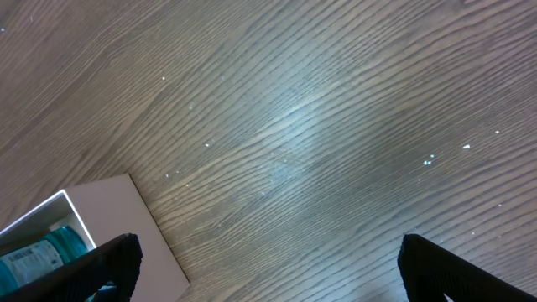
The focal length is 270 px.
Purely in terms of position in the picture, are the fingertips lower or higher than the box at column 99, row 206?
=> lower
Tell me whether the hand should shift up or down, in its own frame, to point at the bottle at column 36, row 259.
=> down
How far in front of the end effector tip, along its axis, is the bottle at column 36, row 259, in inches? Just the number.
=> 7.6
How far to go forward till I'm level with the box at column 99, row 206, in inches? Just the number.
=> 7.6
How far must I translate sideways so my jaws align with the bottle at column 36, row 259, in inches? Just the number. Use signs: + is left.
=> 12.2
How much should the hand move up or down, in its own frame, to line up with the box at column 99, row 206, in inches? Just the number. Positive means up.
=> -5.0
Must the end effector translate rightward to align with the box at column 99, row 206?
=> nope
